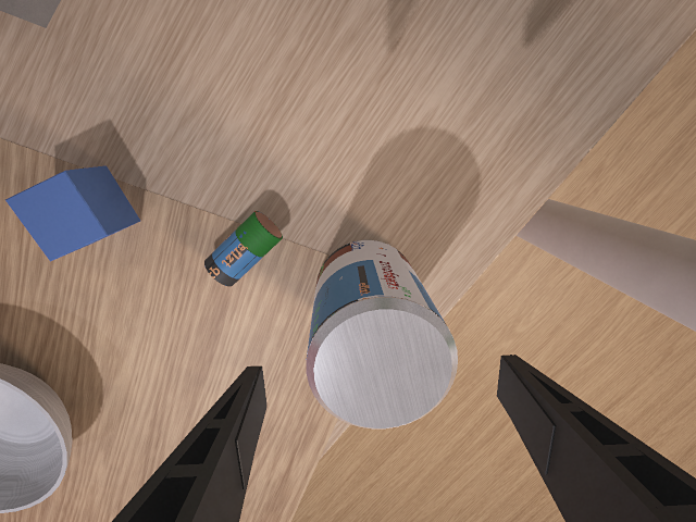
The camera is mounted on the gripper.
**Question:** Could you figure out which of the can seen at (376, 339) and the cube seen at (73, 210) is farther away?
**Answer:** The cube, it's more distant.

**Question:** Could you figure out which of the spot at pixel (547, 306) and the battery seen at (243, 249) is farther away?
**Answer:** The spot at pixel (547, 306), it's more distant.

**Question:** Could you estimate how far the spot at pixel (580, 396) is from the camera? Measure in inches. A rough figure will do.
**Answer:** It's roughly 57 inches from the lens.

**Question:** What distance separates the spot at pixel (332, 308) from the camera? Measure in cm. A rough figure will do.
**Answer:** It's about 18 centimetres away.

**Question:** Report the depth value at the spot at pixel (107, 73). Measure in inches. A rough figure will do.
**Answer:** Maybe 9 inches.

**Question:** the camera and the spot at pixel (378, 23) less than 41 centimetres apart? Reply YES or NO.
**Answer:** YES

